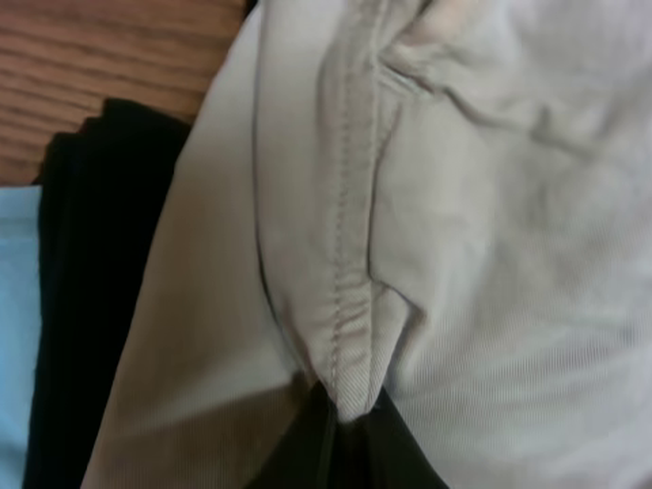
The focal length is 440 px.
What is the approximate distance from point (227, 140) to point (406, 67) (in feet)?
0.153

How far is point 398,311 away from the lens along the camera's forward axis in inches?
3.83

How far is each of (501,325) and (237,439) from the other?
0.065m

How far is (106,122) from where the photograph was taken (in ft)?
0.361

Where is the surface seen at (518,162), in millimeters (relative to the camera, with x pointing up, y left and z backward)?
(20, -47, -105)

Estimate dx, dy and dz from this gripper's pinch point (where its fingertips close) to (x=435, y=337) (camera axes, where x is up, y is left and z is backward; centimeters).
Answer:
(1.3, -2.0, -0.2)

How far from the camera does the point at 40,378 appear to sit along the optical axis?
0.348ft

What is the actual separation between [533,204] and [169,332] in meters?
0.091

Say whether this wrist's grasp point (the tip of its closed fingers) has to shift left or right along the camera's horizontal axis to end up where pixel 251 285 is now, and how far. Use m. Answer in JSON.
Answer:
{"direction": "left", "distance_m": 0.021}

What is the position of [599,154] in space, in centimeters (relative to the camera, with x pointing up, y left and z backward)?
(2.2, -6.6, -10.3)

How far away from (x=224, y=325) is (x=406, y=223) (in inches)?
1.85

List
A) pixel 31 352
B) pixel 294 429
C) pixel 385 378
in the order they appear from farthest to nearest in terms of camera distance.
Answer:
pixel 31 352
pixel 385 378
pixel 294 429

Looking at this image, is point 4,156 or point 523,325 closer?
point 523,325

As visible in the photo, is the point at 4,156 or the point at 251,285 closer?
the point at 251,285

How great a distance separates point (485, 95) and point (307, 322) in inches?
2.74

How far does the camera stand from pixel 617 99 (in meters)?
0.104

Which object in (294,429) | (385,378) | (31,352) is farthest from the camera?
(31,352)

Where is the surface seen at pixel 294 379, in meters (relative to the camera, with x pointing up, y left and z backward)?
(-0.030, 0.007, -0.098)

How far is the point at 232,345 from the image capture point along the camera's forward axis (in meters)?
0.099

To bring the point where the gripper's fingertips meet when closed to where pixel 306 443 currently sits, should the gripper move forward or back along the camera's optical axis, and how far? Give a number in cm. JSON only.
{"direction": "back", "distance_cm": 2.9}

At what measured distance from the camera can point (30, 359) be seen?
11.8 cm

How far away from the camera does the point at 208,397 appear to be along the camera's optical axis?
0.100 m

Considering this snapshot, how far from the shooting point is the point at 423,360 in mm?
97

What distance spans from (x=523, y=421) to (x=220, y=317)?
0.238 ft

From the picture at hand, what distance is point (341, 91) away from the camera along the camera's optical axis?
10.5 centimetres

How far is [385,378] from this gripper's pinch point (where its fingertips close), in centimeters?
1.0
